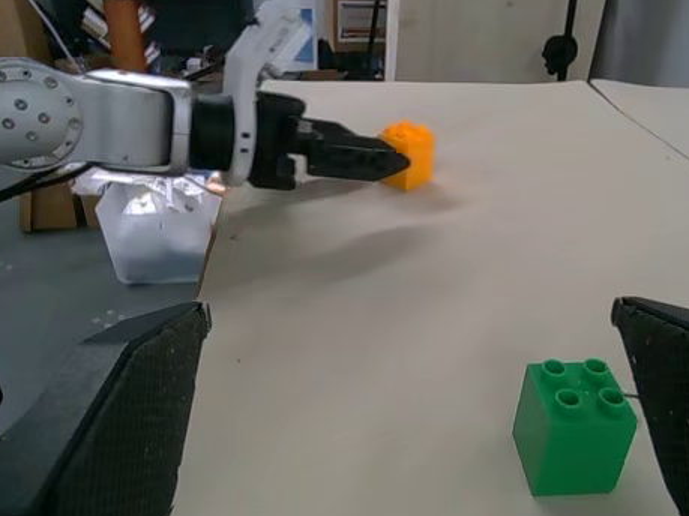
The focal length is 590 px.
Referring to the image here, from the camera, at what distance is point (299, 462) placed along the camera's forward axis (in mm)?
227

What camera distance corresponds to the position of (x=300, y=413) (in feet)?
0.81

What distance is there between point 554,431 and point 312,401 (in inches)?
4.06

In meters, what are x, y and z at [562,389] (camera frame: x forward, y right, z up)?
(0.201, 0.076, -0.046)

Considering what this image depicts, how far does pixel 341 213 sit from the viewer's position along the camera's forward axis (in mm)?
409

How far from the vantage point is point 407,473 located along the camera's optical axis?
0.726 feet

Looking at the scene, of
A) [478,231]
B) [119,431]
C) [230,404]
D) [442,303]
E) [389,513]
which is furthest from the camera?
[478,231]

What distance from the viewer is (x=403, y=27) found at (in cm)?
122.1

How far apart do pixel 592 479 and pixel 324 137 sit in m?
0.26

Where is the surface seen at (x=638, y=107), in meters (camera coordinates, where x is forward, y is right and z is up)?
(0.638, 0.326, 0.168)

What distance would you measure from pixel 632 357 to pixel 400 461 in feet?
0.48

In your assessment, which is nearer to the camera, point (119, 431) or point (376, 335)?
point (119, 431)

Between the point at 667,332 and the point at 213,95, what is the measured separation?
1.122 ft

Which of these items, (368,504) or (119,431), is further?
(368,504)

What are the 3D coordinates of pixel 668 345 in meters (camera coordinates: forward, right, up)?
(0.083, 0.047, -0.013)

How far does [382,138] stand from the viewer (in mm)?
441

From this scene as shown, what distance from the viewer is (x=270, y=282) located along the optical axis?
0.34 m

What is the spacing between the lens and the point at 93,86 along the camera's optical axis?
1.135 feet

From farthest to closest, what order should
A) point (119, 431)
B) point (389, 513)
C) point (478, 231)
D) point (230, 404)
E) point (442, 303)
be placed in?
point (478, 231) > point (442, 303) > point (230, 404) > point (389, 513) > point (119, 431)

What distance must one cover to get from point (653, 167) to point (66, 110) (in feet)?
1.43

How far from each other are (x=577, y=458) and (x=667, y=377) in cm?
13.5

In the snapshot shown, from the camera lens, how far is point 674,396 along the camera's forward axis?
81 millimetres
